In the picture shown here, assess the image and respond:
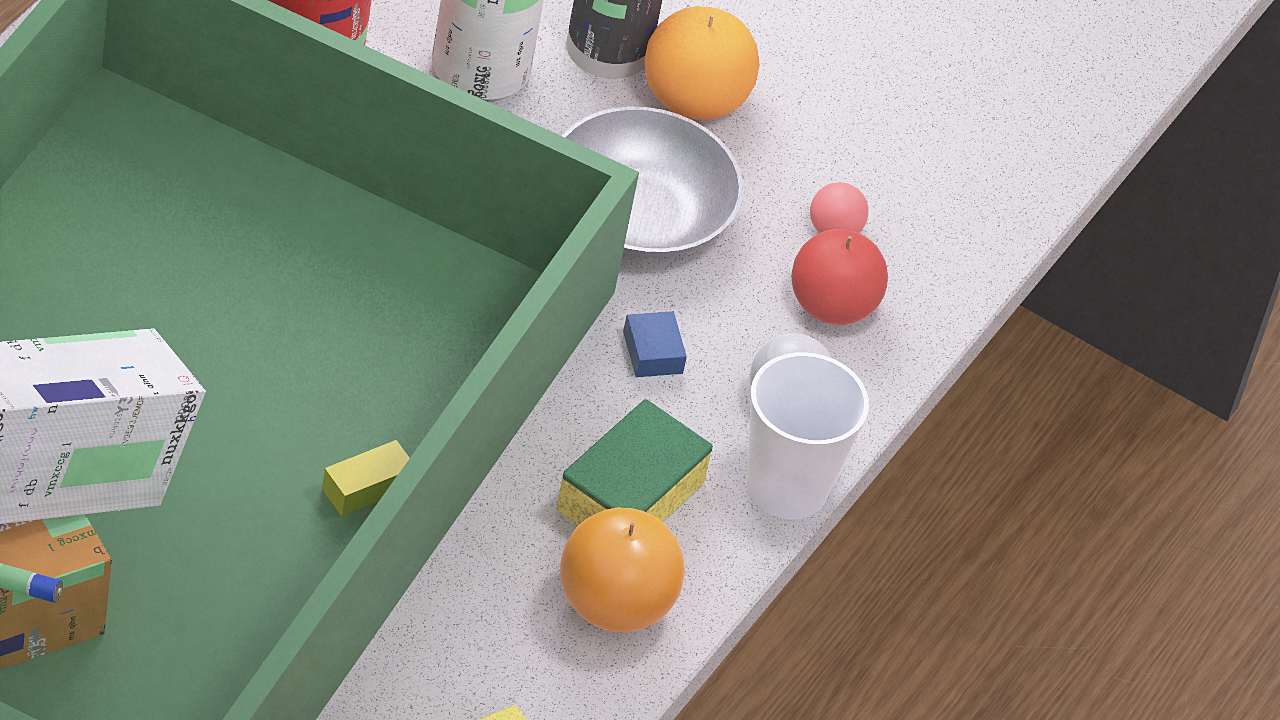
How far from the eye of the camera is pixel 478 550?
10.860ft

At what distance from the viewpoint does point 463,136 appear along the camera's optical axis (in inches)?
134.34

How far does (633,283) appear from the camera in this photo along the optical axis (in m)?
3.476

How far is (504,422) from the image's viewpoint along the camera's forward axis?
3.332 m

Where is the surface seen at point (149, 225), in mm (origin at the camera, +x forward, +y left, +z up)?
(3446, 325, 89)

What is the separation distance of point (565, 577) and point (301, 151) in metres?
0.410

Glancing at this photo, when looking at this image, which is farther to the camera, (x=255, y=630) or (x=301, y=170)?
(x=301, y=170)

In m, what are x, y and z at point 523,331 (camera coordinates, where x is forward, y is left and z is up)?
(3.275, 0.073, 0.018)

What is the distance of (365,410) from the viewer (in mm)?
3368

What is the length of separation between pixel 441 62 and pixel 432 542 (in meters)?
0.414

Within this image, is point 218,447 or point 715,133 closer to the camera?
point 218,447

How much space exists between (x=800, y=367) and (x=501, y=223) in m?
0.245

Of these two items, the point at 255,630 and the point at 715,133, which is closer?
the point at 255,630

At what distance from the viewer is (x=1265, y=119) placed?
4.212 m

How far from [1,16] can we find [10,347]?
1479 mm

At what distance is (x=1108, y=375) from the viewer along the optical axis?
14.674 ft

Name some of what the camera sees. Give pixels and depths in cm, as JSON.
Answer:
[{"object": "bowl", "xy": [670, 176], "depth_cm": 353.8}, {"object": "block", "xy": [654, 344], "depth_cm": 342.0}]

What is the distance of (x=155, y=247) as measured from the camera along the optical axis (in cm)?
343.4
